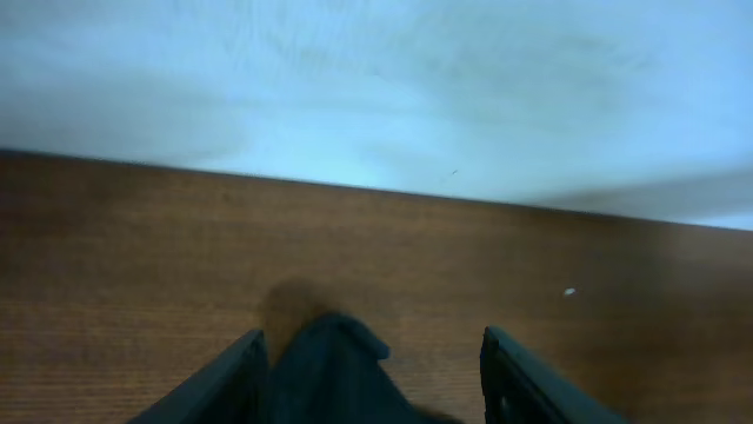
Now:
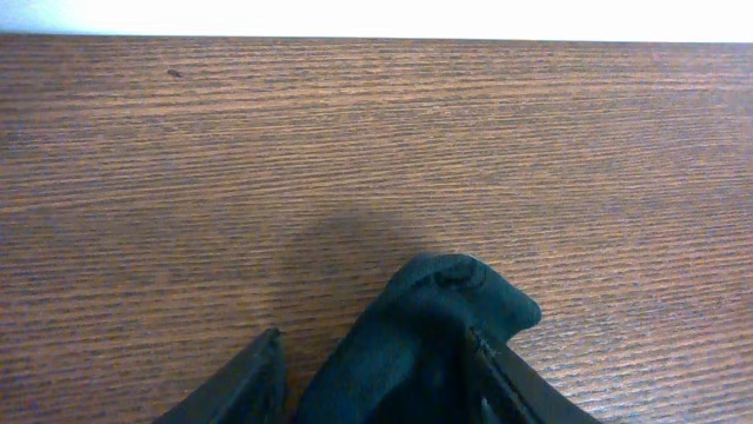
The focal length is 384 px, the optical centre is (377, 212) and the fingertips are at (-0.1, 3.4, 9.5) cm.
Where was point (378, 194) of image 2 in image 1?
[322, 277]
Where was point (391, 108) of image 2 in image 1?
[337, 230]
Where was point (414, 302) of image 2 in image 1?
[329, 332]
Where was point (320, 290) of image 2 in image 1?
[285, 321]
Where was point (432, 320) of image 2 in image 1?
[334, 344]
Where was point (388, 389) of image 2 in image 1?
[313, 372]
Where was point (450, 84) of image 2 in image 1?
[371, 218]
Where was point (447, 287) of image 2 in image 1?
[342, 330]
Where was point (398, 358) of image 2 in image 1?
[317, 358]
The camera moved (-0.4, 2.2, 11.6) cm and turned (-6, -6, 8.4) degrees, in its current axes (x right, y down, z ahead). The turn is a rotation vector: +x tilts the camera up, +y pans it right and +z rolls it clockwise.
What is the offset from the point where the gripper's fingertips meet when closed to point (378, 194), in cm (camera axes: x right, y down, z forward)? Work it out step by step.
In image 1: (322, 277)
Lens distortion: small
With the camera's turn undone = (322, 277) rotated by (6, 6, -8.4) degrees = (370, 240)
Disparity in y = 240 - 194 = 46 px
Pixels from centre = 240 - 212 = 28 px
Depth = (focal length · move down - pixels from centre · move ahead) / disparity = (384 · 2.2 - 28 · 11.6) / 46 = (844.8 - 324.8) / 46 = 520 / 46 = 11.3 cm
Right of the camera = (x - centre x) · depth / focal length = (378 - 377) · 11.3 / 384 = 0.0 cm
Down from the camera = (y - centre y) · depth / focal length = (194 - 212) · 11.3 / 384 = -0.5 cm
From the fingertips = (right, down, depth) - fingertips = (0.0, -0.5, 11.3) - (-0.1, 3.4, 9.5) = (0.1, -3.9, 1.8) cm
Between the fingers? no
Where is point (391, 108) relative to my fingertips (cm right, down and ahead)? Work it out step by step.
In image 1: (337, 230)
Lens distortion: small
With the camera's turn undone = (337, 230) rotated by (6, 6, -8.4) degrees = (377, 193)
Disparity in y = 193 - 108 = 85 px
Pixels from centre = 193 - 212 = -19 px
Depth = (focal length · move down - pixels from centre · move ahead) / disparity = (384 · 2.2 - (-19) · 11.6) / 85 = (844.8 - (-220.4)) / 85 = 1065.2 / 85 = 12.5 cm
Right of the camera = (x - centre x) · depth / focal length = (391 - 377) · 12.5 / 384 = 0.5 cm
Down from the camera = (y - centre y) · depth / focal length = (108 - 212) · 12.5 / 384 = -3.4 cm
From the fingertips = (right, down, depth) - fingertips = (0.5, -3.4, 12.5) - (-0.1, 3.4, 9.5) = (0.6, -6.8, 3.0) cm
Between the fingers? no
